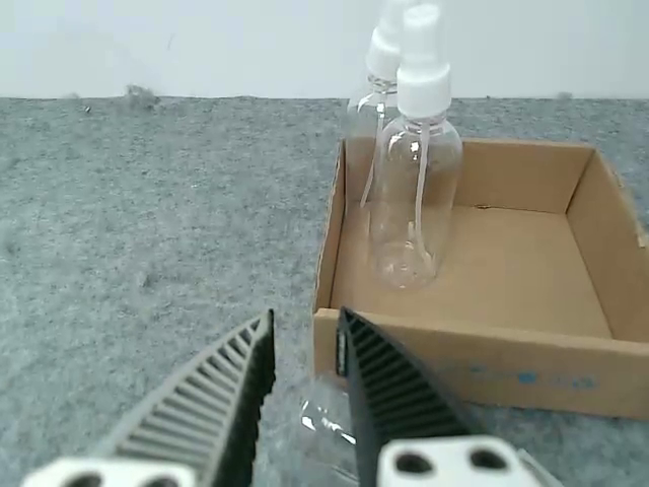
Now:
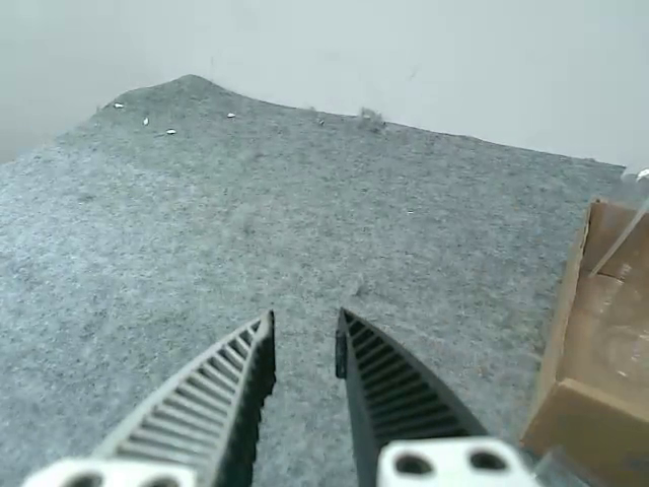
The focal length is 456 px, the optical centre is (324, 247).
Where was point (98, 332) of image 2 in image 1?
out of view
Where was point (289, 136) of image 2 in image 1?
[51, 132]
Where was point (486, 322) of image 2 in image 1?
[276, 274]
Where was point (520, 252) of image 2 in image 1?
[302, 198]
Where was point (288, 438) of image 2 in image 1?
hidden
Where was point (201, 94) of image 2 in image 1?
out of view
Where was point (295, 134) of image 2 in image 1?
[58, 128]
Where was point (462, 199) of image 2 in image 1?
[245, 160]
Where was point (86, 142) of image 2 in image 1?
out of view
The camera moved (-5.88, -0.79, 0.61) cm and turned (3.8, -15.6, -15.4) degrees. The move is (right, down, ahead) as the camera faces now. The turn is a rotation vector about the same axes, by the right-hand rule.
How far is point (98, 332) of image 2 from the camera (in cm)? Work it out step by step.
Same point in image 1: out of view, so can't triangulate
Depth ~ 29.0 cm
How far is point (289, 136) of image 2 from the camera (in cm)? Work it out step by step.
Same point in image 1: (51, 132)
Lens distortion: small
Without the rotation = (51, 132) rotated by (-3.8, 15.6, 15.4) degrees = (231, 129)
Parallax in x = 231 - 289 = -58 px
Pixels from centre = 231 - 324 = -93 px
Depth = (focal length * move right - pixels from centre * move ahead) / parallax = (456 * (-5.88) - (-93) * 0.61) / (-58) = (-2681.28 - (-56.73)) / (-58) = -2624.55 / (-58) = 45.3 cm
